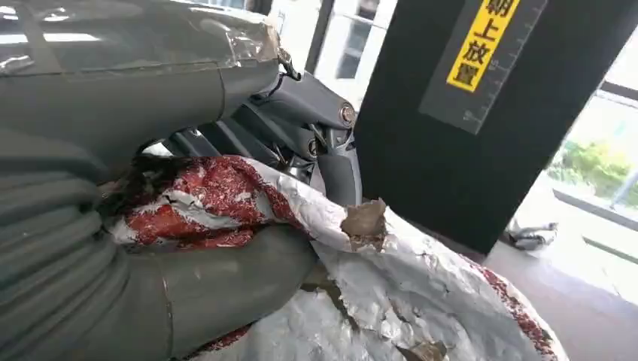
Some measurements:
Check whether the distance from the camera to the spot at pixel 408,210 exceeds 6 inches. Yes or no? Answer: Yes
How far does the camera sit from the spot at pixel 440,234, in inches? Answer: About 13.8 inches
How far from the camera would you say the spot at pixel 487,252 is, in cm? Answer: About 33.8 centimeters
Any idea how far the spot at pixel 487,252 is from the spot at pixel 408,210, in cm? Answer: About 9.1 centimeters
